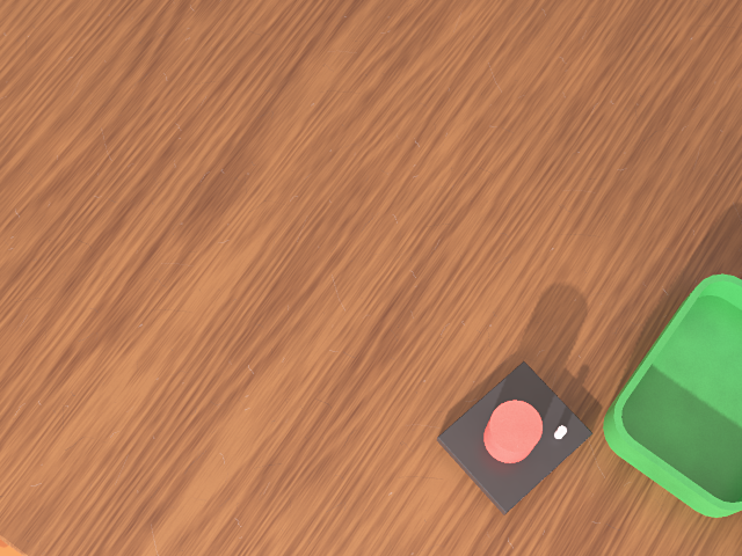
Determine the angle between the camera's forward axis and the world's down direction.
Approximately 20°
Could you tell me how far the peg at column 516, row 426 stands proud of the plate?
Approximately 3.3 cm
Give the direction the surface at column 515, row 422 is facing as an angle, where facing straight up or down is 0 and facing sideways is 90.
Approximately 0°
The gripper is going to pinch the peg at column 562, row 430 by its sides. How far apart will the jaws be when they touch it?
Approximately 0.5 cm
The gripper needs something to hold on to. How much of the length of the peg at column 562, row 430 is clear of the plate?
Approximately 1.2 cm
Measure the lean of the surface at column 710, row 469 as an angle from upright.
Approximately 90°
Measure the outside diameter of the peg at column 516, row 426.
Approximately 2.8 cm
